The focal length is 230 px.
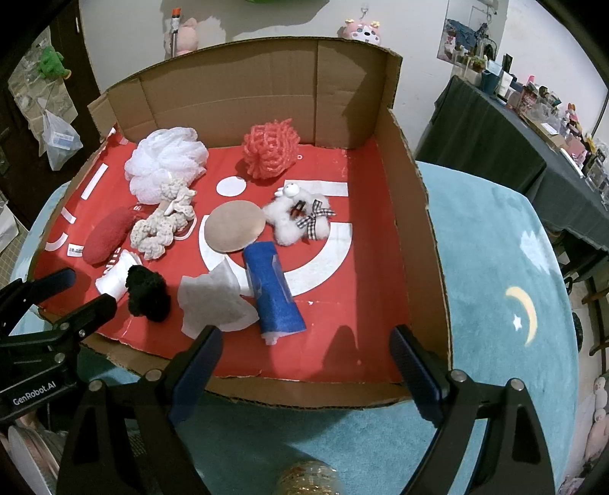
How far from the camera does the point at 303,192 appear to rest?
20.3 cm

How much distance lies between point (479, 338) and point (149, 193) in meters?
0.334

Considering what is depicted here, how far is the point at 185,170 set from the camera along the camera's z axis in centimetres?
19.5

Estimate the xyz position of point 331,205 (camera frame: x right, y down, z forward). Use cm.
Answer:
(2.5, -5.6, 21.5)

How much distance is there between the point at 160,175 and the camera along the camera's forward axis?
0.185 metres

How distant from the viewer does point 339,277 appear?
7.02 inches

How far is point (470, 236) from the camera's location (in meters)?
0.206

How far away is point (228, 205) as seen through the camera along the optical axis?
19.9 cm

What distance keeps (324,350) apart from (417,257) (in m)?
0.085

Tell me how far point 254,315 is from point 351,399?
0.267ft

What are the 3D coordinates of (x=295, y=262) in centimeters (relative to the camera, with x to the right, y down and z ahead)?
(-0.8, -0.2, 18.5)

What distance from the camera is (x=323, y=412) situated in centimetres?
13.3

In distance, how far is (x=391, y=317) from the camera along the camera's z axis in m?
0.146

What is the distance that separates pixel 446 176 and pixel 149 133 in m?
0.407

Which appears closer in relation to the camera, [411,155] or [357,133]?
[411,155]

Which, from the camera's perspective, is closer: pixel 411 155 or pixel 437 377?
pixel 437 377

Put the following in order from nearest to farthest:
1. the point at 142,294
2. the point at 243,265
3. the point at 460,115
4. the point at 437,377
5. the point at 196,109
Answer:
the point at 437,377
the point at 142,294
the point at 243,265
the point at 196,109
the point at 460,115

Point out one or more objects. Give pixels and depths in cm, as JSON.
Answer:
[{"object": "black knit ball", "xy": [149, 293], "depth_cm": 14.0}, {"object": "blue roll", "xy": [274, 293], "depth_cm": 15.3}, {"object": "cardboard box", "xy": [418, 213], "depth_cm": 12.6}, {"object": "teal cloth", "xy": [495, 266], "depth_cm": 18.8}, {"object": "white tissue", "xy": [214, 302], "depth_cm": 15.5}, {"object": "white plush", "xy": [300, 219], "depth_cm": 19.0}]
